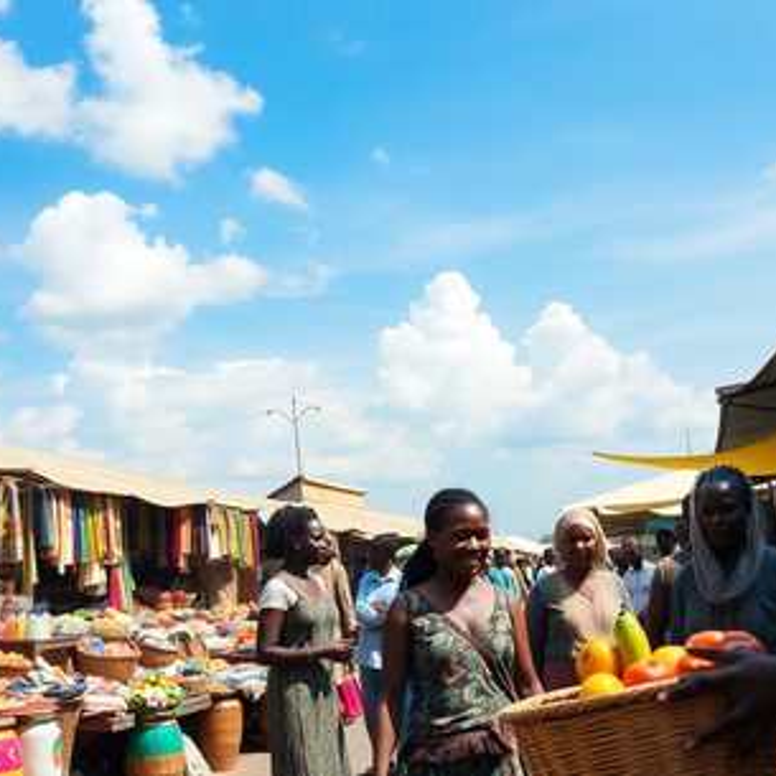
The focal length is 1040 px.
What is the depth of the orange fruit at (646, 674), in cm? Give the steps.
Endpoints: (622, 678), (674, 668)
Real size ≈ 10.4 cm
Size in pixels = sqrt((674 - 622)^2 + (678 - 668)^2) = 53 px
Depth = focal length * real size / size in pixels = 1040 * 10.4 / 53 = 204.1 cm
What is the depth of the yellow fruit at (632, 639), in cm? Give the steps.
Endpoints: (623, 608), (636, 662)
Real size ≈ 12.3 cm
Size in pixels = sqrt((636 - 623)^2 + (662 - 608)^2) = 56 px
Depth = focal length * real size / size in pixels = 1040 * 12.3 / 56 = 228.4 cm
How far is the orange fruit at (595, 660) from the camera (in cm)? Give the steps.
Endpoints: (575, 659), (620, 659)
Real size ≈ 10.0 cm
Size in pixels = 620 - 575 = 45 px
Depth = focal length * real size / size in pixels = 1040 * 10.0 / 45 = 231.1 cm
